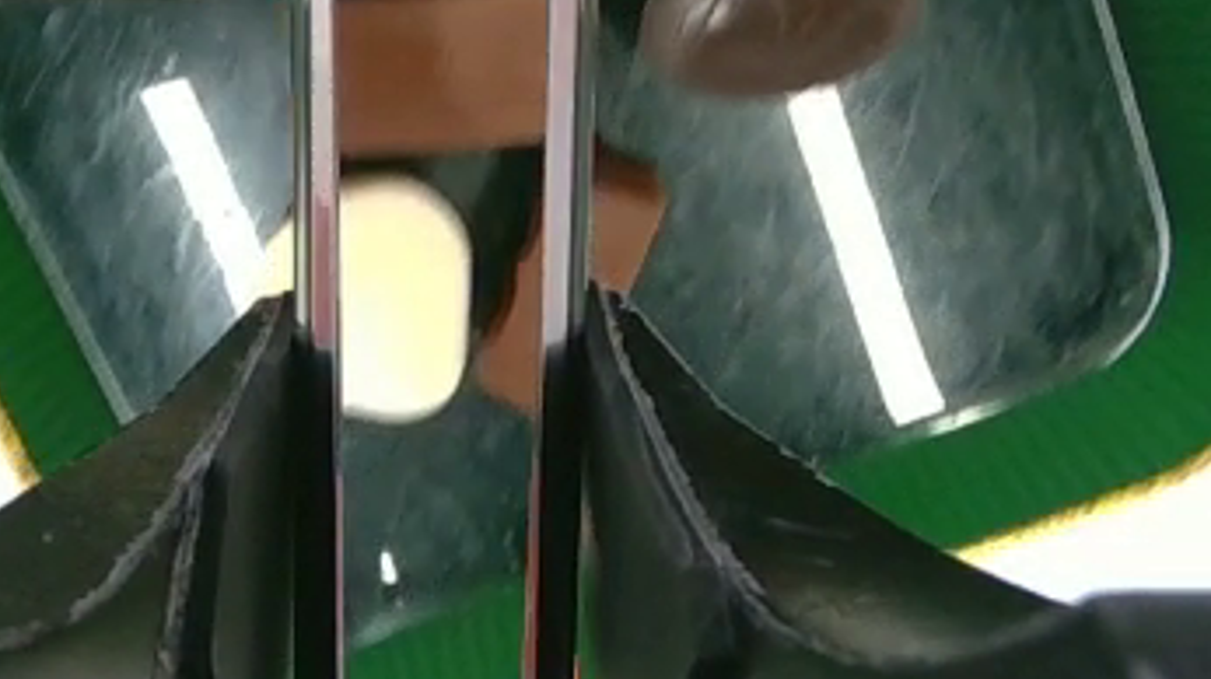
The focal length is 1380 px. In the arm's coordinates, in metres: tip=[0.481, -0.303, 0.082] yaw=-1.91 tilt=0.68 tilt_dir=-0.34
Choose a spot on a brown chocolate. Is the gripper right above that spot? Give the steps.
Brown chocolate: at (789, 1)
Spot straight below the gripper: (442, 232)
Error right in the image ≈ 0.045 m
Error up in the image ≈ 0.032 m
Image right, in the arm's axes = (cos(yaw), sin(yaw)) = (cos(-1.91), sin(-1.91)) = (-0.333, -0.943)
Image up, in the arm's axes = (-sin(yaw), cos(yaw)) = (0.943, -0.333)
Move = error right · image right + error up · image up = 0.045 · (-0.333, -0.943) + 0.032 · (0.943, -0.333) = (0.015, -0.053) m
Goal = tip + move = (0.481, -0.303) + (0.015, -0.053) = (0.496, -0.356) m
Distance to move = √(0.015² + (-0.053)²) = 0.055 m
Lined up (within 0.02 m)? 0.055 ≥ 0.02, so no
